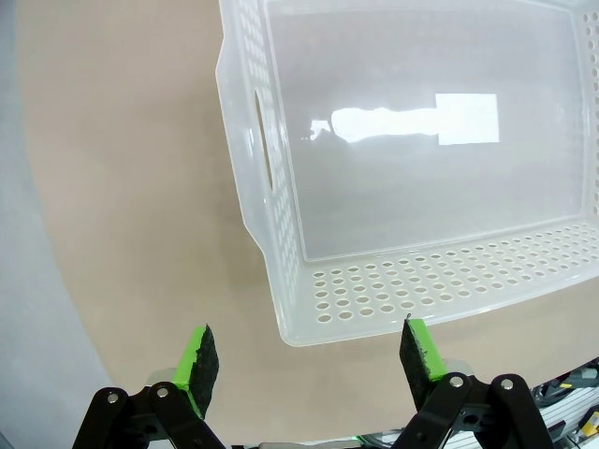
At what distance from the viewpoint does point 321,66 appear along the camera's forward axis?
0.647 feet

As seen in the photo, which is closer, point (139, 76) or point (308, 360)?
point (139, 76)

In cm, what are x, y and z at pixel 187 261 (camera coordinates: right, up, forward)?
(-8.3, -2.4, 24.3)

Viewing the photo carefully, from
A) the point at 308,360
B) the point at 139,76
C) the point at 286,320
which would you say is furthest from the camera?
the point at 308,360

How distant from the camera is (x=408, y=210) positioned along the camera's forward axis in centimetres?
22.9

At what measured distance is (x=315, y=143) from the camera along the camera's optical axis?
214 mm

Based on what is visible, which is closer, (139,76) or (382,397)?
(139,76)

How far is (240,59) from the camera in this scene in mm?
133

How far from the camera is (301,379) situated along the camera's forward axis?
0.280m

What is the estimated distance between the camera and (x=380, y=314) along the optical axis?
18.2 cm

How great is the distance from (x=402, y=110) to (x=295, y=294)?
0.137m

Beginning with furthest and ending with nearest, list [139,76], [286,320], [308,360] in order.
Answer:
[308,360]
[139,76]
[286,320]

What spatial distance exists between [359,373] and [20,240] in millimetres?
337

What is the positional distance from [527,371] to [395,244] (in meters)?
0.238

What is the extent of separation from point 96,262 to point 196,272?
0.292ft

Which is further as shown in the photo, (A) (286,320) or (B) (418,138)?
(B) (418,138)

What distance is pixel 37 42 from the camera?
0.180 metres

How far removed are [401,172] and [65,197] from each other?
0.256m

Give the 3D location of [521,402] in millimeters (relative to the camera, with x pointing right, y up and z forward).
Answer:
(67, -52, 76)

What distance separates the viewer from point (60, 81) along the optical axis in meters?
0.194

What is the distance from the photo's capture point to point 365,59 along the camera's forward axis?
19.5cm

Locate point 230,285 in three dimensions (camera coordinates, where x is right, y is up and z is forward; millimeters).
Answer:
(-51, -42, 249)

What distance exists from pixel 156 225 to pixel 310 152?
122mm
